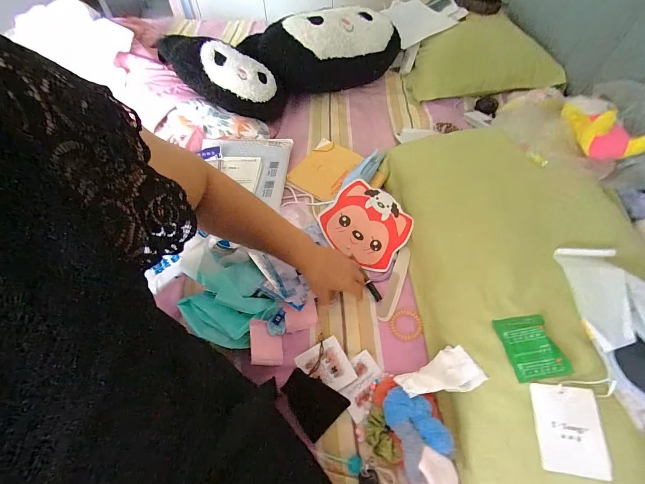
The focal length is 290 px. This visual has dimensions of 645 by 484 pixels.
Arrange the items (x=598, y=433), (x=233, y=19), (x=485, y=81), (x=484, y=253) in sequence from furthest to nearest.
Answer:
(x=233, y=19), (x=485, y=81), (x=484, y=253), (x=598, y=433)

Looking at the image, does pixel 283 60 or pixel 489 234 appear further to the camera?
pixel 283 60

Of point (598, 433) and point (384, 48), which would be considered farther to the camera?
point (384, 48)

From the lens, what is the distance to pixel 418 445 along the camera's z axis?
377 mm

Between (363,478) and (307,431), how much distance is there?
9.4 cm

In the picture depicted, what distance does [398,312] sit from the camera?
0.521 m

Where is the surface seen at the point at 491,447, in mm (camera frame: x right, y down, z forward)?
(216, 262, 374)

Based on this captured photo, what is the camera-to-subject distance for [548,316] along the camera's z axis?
1.397 feet

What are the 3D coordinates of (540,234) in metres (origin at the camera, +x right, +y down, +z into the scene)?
(0.370, -0.012, 0.497)

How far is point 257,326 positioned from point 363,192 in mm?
317

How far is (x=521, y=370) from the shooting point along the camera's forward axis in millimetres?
393

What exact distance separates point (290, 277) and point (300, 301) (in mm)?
45

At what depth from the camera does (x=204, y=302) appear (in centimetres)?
49.4

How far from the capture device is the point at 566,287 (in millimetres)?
443

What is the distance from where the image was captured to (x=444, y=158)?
579 millimetres

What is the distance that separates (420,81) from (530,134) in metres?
0.473

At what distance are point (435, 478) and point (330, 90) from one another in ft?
3.335

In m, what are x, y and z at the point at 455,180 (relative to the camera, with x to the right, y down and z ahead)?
(0.256, -0.119, 0.560)

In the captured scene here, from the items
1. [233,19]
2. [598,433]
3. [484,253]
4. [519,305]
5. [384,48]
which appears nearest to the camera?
[598,433]

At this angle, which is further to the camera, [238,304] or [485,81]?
[485,81]

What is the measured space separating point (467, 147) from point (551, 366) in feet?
1.311

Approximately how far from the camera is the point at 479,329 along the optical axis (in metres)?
0.443

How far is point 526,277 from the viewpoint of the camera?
469 mm
